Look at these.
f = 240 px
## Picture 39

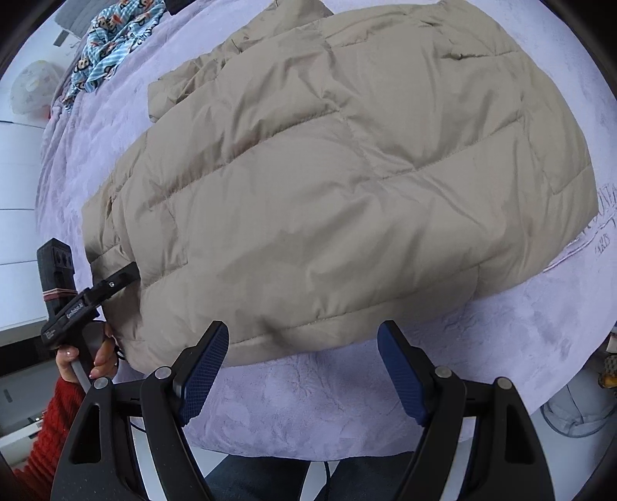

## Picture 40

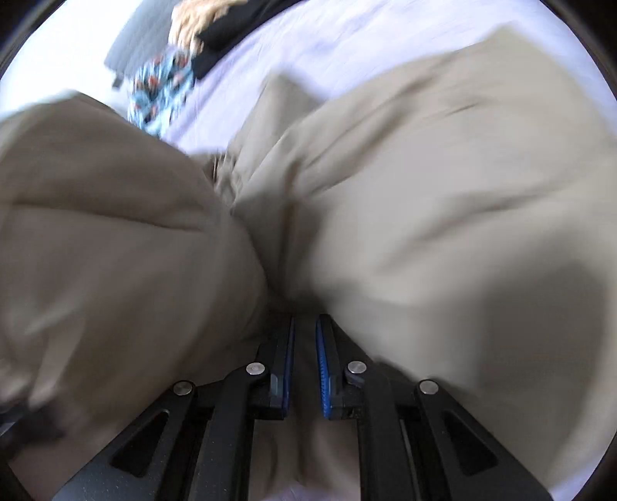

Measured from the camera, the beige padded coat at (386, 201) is 0.111 meters away.
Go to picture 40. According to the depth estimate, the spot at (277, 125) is 0.169 meters from the camera.
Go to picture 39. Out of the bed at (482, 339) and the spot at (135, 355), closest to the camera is the bed at (482, 339).
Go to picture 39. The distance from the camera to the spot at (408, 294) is 0.129 meters.
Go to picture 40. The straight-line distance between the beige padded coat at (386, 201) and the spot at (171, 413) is 0.124 meters.
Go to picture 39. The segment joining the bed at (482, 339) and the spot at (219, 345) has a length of 0.189 meters.
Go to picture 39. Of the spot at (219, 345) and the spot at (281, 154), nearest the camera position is the spot at (219, 345).
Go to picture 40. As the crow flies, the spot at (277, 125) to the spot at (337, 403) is 0.188 meters.
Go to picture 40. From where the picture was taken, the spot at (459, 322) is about 0.085 meters away.
